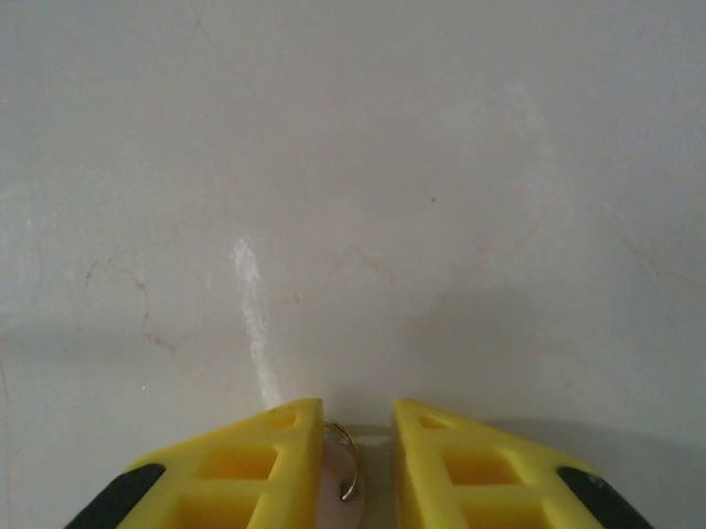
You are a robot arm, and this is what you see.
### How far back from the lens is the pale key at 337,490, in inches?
3.7 in

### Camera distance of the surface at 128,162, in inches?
4.8 in

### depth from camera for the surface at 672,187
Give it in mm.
89 mm

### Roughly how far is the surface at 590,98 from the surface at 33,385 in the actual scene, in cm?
15.9 cm

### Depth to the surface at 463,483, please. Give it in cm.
7.1 cm

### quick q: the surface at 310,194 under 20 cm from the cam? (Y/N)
Y

